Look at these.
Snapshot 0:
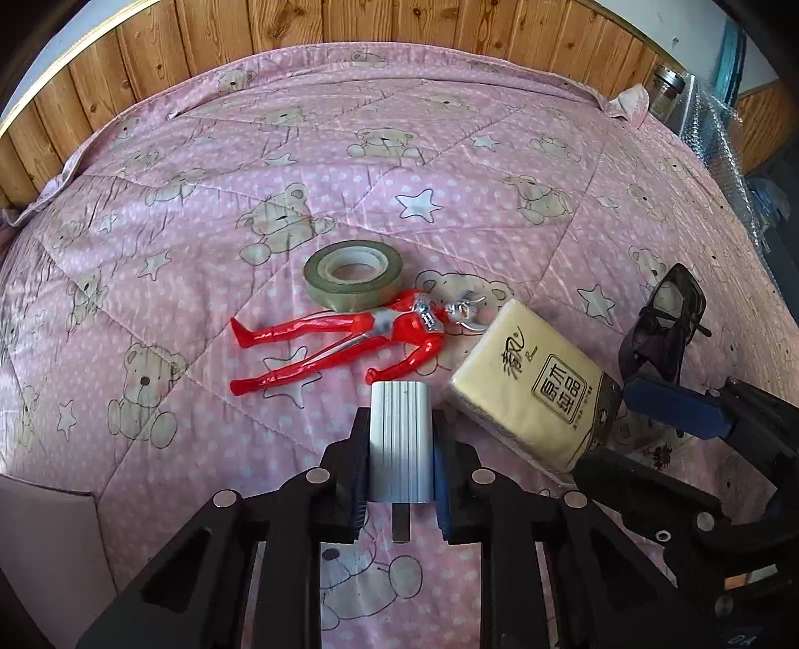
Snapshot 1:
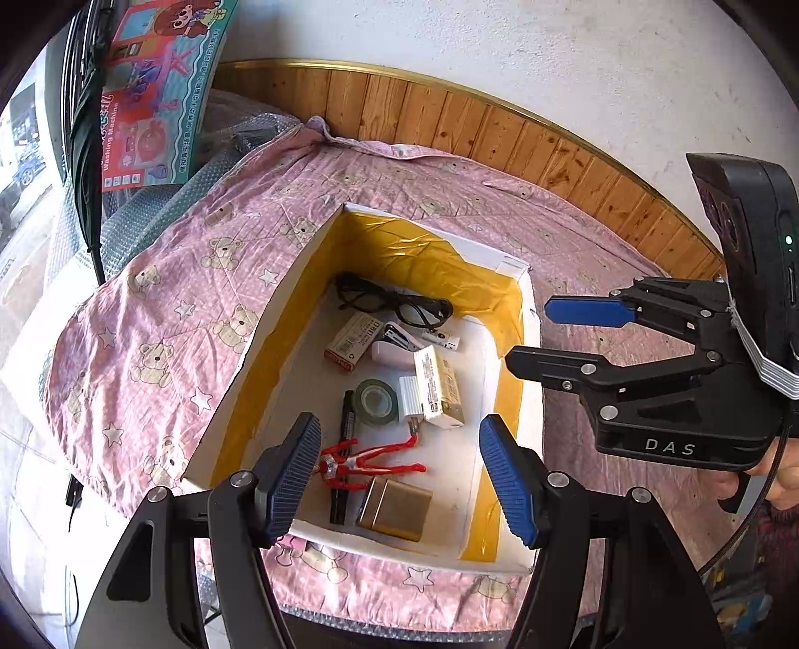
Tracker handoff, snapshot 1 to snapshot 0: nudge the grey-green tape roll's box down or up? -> up
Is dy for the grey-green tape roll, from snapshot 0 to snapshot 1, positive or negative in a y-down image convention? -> positive
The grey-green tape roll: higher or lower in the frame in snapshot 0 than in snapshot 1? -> higher
